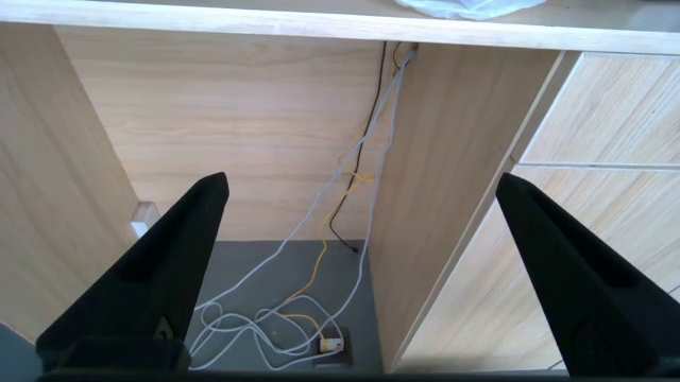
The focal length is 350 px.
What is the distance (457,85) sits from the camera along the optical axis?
0.529 metres

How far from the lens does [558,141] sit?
362 millimetres

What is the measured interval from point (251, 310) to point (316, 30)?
1.012 metres

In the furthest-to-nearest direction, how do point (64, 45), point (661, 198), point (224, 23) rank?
point (64, 45) > point (661, 198) > point (224, 23)

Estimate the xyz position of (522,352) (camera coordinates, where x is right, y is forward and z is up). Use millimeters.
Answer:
(412, 841, -344)

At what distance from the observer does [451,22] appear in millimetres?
252

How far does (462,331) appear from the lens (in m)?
0.726

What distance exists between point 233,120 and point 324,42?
306 mm

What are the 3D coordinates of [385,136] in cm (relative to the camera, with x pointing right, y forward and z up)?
(10.9, 94.3, 17.8)

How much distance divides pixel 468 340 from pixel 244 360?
0.630m

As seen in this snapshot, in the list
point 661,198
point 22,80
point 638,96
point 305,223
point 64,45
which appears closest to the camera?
point 638,96

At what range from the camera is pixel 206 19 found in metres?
0.242

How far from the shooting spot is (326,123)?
0.924 meters

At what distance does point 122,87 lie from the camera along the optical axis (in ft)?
2.716

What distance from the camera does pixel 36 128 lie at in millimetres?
701

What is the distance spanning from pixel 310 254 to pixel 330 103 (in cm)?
55.9

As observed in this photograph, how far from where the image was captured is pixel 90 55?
0.771 m

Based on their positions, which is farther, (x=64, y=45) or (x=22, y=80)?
(x=64, y=45)

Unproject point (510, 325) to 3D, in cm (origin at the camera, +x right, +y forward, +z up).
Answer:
(32.9, 71.5, -23.9)

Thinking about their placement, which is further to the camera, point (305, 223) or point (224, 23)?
point (305, 223)

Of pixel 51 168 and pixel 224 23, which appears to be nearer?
pixel 224 23

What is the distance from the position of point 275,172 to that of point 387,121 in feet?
1.167

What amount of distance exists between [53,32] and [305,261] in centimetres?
87.5
